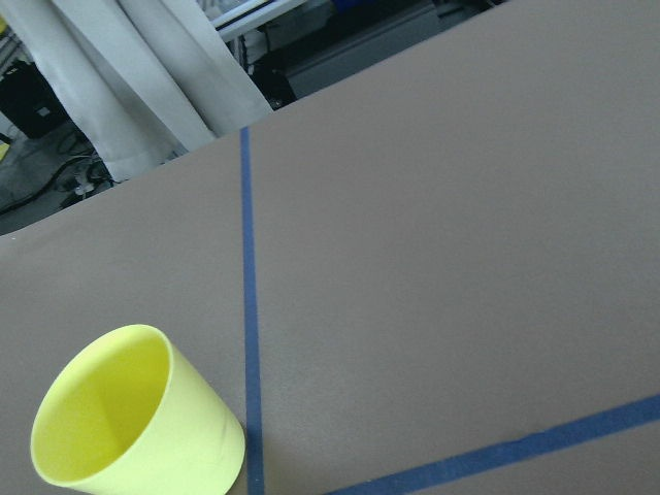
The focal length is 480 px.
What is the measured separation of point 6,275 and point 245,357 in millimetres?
332

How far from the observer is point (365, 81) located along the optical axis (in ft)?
1.40

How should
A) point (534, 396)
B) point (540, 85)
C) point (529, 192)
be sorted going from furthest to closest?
point (540, 85) > point (529, 192) > point (534, 396)

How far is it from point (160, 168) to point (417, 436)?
0.37 metres

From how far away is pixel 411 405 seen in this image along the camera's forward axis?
9.66 inches

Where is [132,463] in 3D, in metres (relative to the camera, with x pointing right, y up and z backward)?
(-0.086, -0.093, -0.209)

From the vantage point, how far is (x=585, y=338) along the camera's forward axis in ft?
0.75

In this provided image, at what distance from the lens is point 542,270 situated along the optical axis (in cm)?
25.8

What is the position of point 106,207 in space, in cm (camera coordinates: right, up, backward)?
(-22.5, 4.3, -48.2)

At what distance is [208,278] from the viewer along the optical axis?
1.188 ft

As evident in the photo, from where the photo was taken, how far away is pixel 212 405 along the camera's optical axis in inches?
9.91

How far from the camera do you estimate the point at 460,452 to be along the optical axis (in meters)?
0.22

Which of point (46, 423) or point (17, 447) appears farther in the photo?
point (17, 447)

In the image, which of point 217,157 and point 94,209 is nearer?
point 217,157

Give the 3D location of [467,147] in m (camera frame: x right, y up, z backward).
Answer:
(0.095, 0.071, -0.333)

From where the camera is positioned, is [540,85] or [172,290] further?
[172,290]

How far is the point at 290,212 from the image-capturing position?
369 millimetres

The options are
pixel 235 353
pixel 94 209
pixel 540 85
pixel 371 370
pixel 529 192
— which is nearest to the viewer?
pixel 371 370

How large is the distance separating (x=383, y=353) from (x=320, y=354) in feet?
0.13

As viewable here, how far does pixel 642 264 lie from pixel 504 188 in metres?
0.09

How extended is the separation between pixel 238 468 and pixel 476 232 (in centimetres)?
19.2

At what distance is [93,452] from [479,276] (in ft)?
0.74

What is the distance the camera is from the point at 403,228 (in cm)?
31.5
